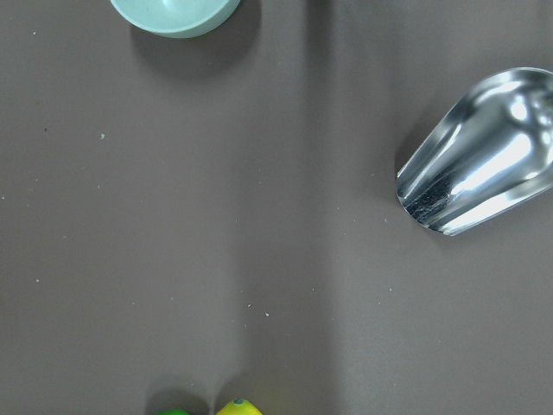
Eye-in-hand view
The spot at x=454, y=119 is 0.026m above the table.
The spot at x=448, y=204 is 0.015m above the table.
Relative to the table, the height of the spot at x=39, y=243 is 0.000m.
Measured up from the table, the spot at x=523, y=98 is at 0.028m.
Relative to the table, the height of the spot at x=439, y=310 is 0.000m.
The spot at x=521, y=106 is 0.026m above the table.
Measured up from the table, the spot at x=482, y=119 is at 0.025m.
